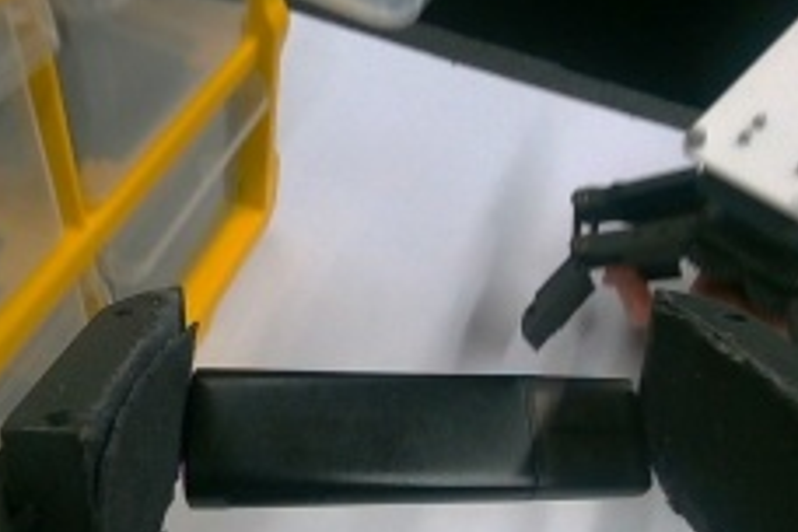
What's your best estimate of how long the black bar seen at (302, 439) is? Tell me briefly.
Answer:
Taking its longest dimension, the black bar seen at (302, 439) measures about 5.3 cm.
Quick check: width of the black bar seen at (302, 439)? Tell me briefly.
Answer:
The black bar seen at (302, 439) is approximately 1.4 cm in width.
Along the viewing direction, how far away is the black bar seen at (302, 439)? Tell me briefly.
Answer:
Looking through the camera, the black bar seen at (302, 439) is about 8.6 cm away.
